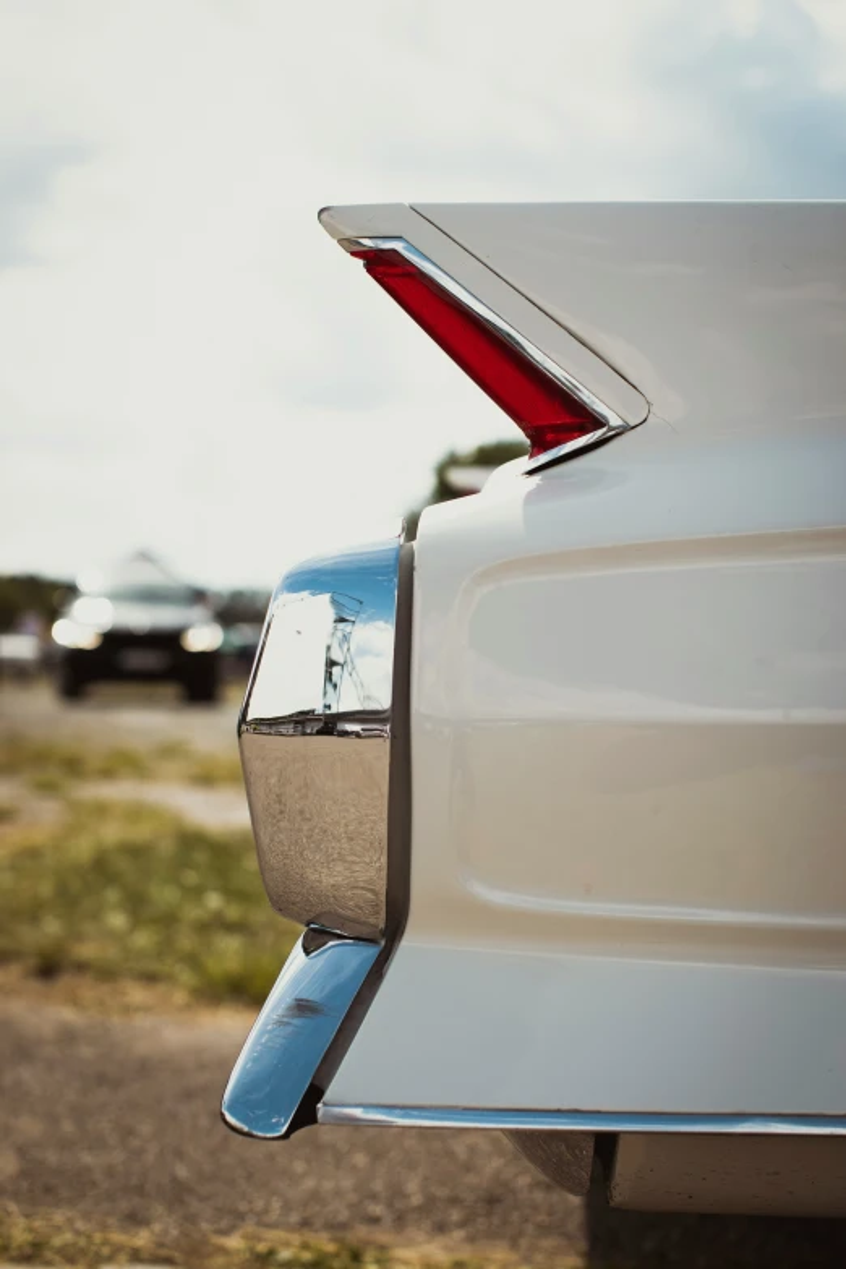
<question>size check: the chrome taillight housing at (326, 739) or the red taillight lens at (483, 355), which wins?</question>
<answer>chrome taillight housing</answer>
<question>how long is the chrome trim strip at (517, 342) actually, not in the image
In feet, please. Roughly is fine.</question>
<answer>1</answer>
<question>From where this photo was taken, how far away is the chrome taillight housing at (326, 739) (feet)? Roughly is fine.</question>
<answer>5</answer>
